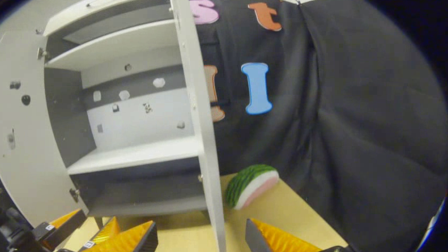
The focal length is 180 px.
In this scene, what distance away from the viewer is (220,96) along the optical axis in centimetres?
76.9

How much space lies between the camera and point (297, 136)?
2.997 feet

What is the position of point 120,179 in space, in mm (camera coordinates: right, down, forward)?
(-481, 269, 647)

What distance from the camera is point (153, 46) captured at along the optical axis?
1.966ft

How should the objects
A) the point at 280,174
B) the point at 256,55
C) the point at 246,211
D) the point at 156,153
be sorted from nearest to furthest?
1. the point at 156,153
2. the point at 246,211
3. the point at 256,55
4. the point at 280,174

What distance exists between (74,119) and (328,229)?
1.072 meters

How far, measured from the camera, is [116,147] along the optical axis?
63.7 centimetres

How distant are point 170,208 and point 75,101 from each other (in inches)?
24.52

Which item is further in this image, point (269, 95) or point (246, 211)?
point (269, 95)

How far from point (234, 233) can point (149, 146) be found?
0.472m

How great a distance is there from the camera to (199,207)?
48.4 cm

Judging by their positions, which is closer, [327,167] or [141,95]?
[141,95]

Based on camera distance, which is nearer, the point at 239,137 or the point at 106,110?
the point at 106,110

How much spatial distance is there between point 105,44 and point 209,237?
2.746 ft

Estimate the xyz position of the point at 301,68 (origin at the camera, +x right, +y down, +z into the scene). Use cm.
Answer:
(42.9, -37.1, 81.5)

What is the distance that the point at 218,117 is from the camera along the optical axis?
0.786 metres

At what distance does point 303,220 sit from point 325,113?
669 millimetres

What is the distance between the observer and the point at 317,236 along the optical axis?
390 mm

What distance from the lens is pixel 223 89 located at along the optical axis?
2.510ft

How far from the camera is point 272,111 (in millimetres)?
849

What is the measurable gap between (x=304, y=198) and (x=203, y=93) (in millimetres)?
1256

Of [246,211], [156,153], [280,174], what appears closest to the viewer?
[156,153]

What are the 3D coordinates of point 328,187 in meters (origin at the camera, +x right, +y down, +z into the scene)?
(0.712, 0.407, 0.897)
